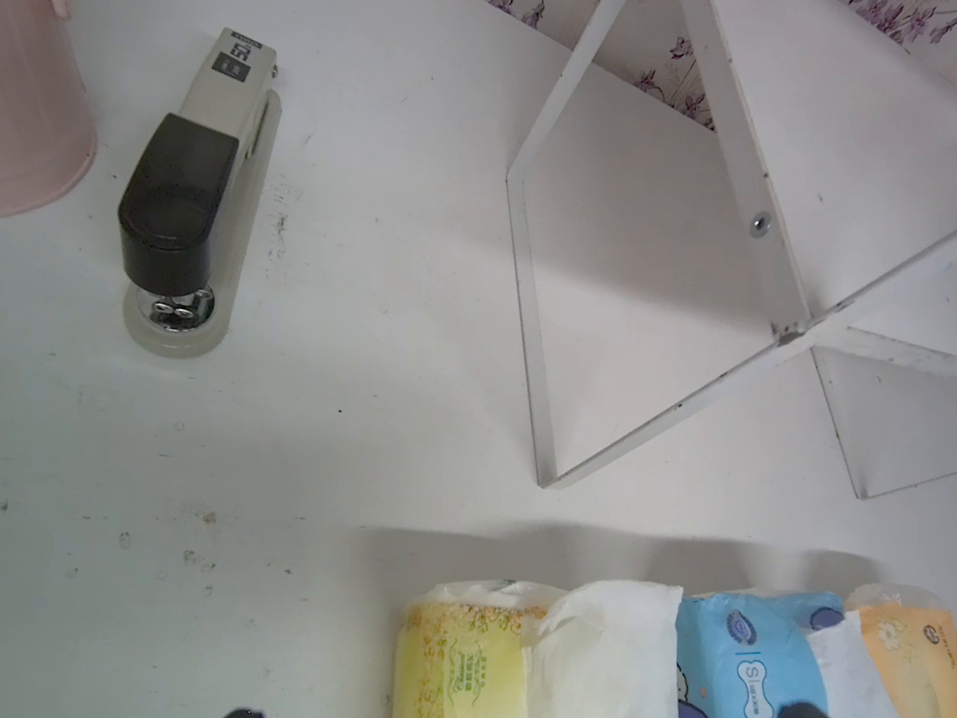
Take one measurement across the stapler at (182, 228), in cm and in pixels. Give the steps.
Actual span ≈ 14.9 cm
Edge pixels: (153, 351), (231, 30)
Span in pixels = √((231 − 153)² + (351 − 30)²) = 330 px
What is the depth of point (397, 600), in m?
0.229
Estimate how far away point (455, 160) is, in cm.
33.6
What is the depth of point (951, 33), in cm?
47.0
